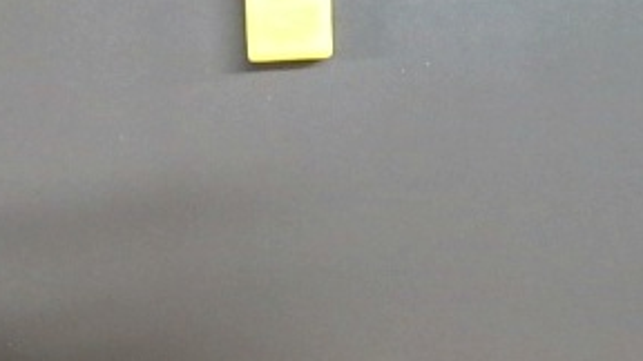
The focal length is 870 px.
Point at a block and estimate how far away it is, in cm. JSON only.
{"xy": [289, 3], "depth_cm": 51.2}
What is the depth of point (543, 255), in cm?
59.1
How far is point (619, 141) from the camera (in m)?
0.57
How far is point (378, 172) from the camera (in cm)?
57.7
